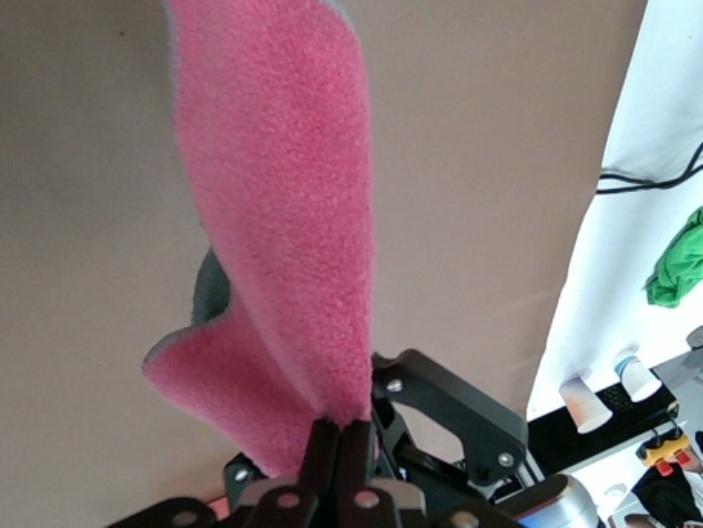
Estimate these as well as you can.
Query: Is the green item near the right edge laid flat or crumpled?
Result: It's crumpled
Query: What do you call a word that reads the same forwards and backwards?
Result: A palindrome
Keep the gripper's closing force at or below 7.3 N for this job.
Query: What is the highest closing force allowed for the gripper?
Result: The highest closing force allowed is 7.3 N.
Query: What depth would a depth sensor at the camera report for the point at <603, 91> in cm? Round it. Answer in a sentence.
Result: Seen from the camera, the point at <603, 91> lies at a depth of 59 centimetres.
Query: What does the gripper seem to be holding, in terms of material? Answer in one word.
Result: Fabric
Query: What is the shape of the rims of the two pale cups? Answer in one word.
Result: Round
Query: How far away does the cloth near <281, 183> sit from the point where this was shot in cm? Round it. Answer in a sentence.
Result: From the lens, the cloth near <281, 183> is about 14 centimetres away.
